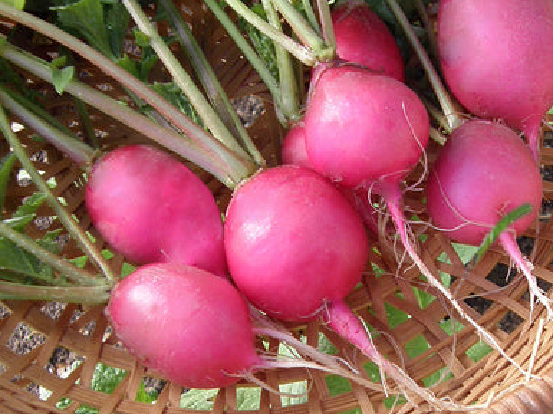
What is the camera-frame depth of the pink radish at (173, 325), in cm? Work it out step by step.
Edges: (109, 323), (253, 324)
Real size parallel to the image plane: about 3.5 cm
Size in the image = sqrt((253 - 109)^2 + (324 - 323)^2) = 144 px
Focal length: about 1350 px
Depth = focal length * real size / size in the image = 1350 * 3.5 / 144 = 32.8 cm
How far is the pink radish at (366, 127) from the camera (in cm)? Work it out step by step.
Edges: (303, 126), (430, 126)
Real size parallel to the image plane: about 3.1 cm
Size in the image = 430 - 303 = 127 px
Depth = focal length * real size / size in the image = 1350 * 3.1 / 127 = 33.0 cm
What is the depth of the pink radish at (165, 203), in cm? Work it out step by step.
Edges: (87, 211), (219, 211)
Real size parallel to the image plane: about 3.4 cm
Size in the image = 219 - 87 = 132 px
Depth = focal length * real size / size in the image = 1350 * 3.4 / 132 = 34.8 cm
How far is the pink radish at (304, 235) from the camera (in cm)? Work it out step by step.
Edges: (295, 166), (295, 322)
Real size parallel to the image plane: about 3.9 cm
Size in the image = 322 - 166 = 156 px
Depth = focal length * real size / size in the image = 1350 * 3.9 / 156 = 33.8 cm
